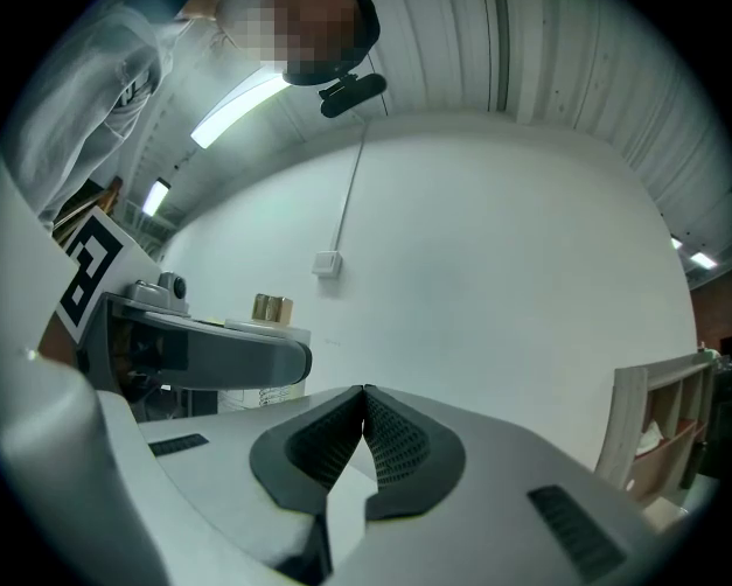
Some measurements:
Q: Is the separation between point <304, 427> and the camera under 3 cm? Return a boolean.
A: False
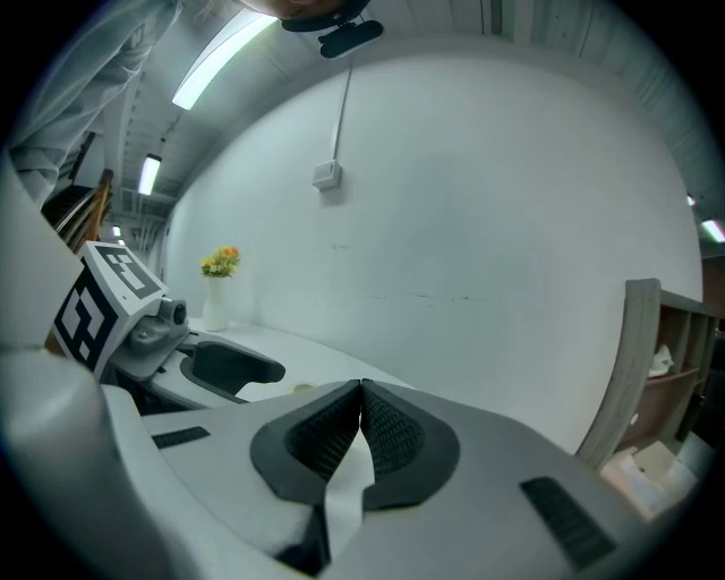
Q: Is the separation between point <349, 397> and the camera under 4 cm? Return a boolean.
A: False
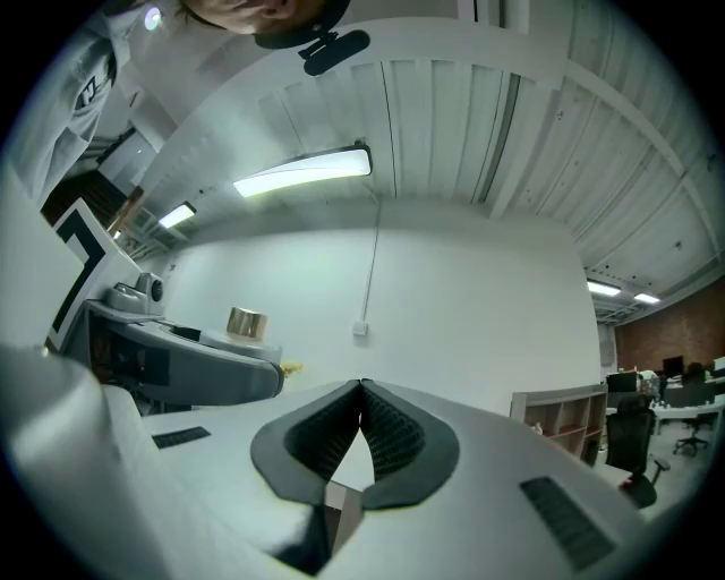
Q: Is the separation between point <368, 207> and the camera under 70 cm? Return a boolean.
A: False
